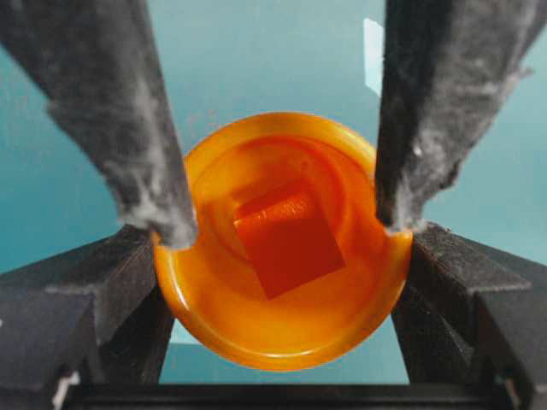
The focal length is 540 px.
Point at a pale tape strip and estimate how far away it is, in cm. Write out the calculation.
Position in the image: (373, 55)
Opposite edges: (373, 20), (373, 90)
Size in pixels = 90 - 20 = 70 px
Real size ≈ 3.5 cm
Depth = focal length * real size / size in pixels = 540 * 3.5 / 70 = 27.0 cm
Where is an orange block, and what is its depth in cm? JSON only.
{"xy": [289, 243], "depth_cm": 11.4}
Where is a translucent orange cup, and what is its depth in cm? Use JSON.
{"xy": [282, 342], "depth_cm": 11.9}
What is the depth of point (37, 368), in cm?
9.0
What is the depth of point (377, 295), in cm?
11.9
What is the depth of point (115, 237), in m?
0.135
